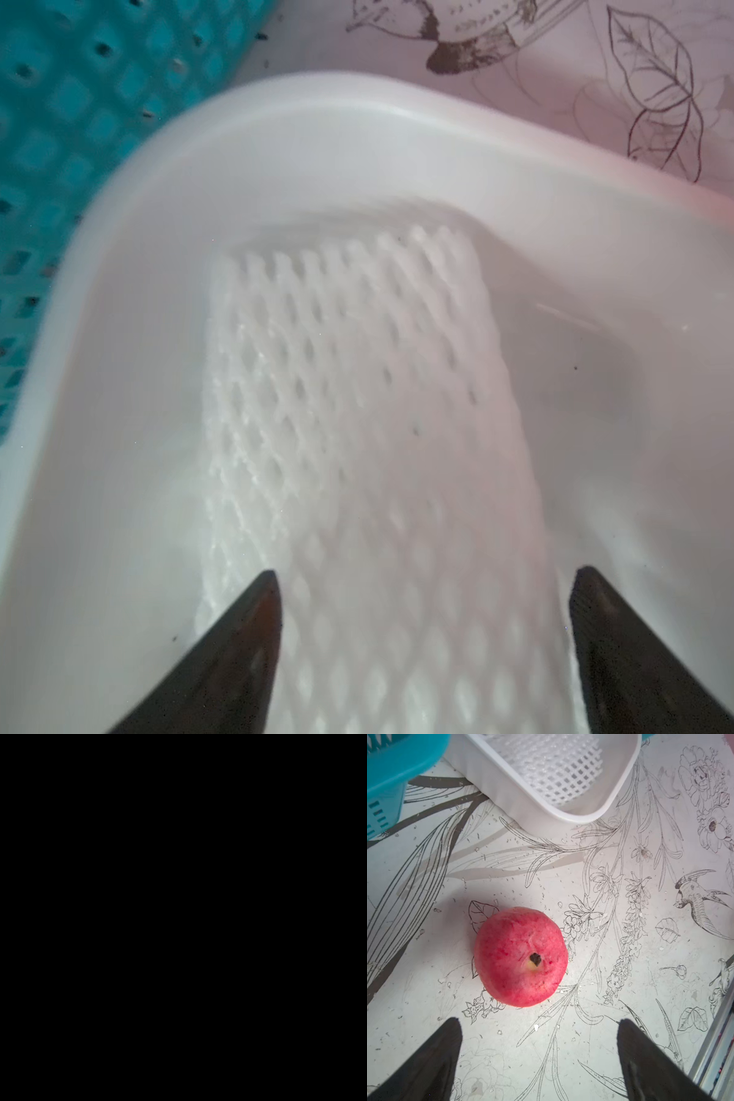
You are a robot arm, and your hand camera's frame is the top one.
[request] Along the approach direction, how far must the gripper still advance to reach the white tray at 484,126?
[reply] 25 mm
